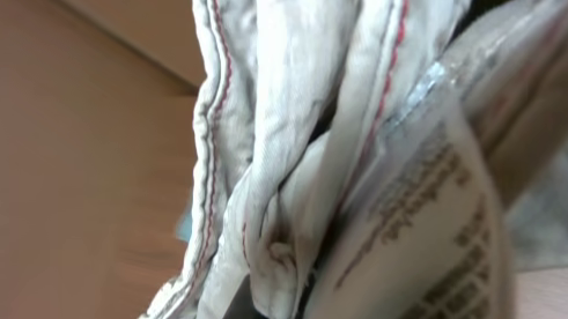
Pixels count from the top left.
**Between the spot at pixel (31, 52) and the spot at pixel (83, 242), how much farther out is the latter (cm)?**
8.2 cm

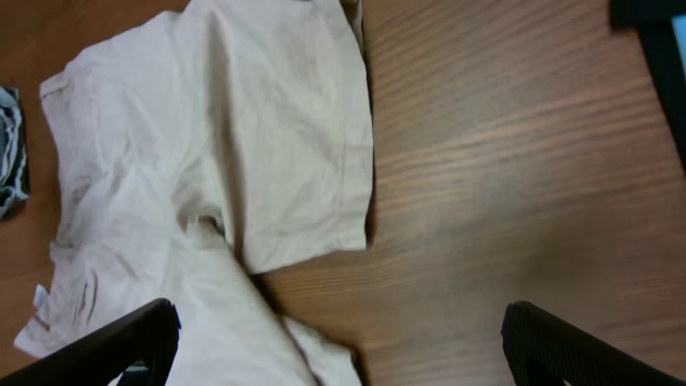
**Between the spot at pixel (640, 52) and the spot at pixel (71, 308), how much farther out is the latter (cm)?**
25.6 cm

